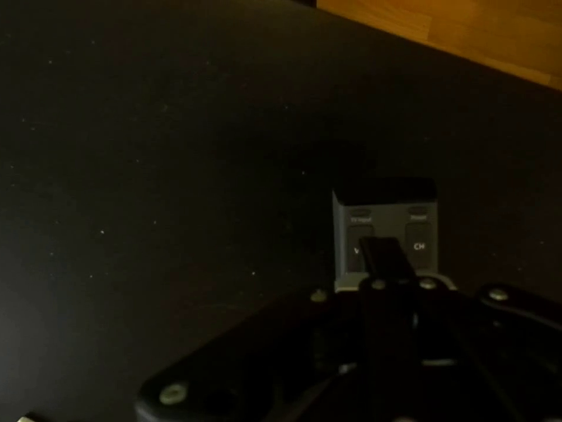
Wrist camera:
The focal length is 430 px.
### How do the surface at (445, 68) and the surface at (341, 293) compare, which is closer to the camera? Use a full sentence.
Out of the surface at (445, 68) and the surface at (341, 293), closest to the camera is the surface at (341, 293).

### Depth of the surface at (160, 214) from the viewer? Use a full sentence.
From the look of it, the surface at (160, 214) is 8.1 in from the camera.

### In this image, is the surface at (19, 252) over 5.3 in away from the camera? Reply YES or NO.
YES

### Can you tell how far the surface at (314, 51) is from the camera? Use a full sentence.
The surface at (314, 51) lies at roughly 7.6 in from the camera.

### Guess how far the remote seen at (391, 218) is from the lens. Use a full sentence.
Relative to the camera, the remote seen at (391, 218) sits at a depth of 7.5 in.

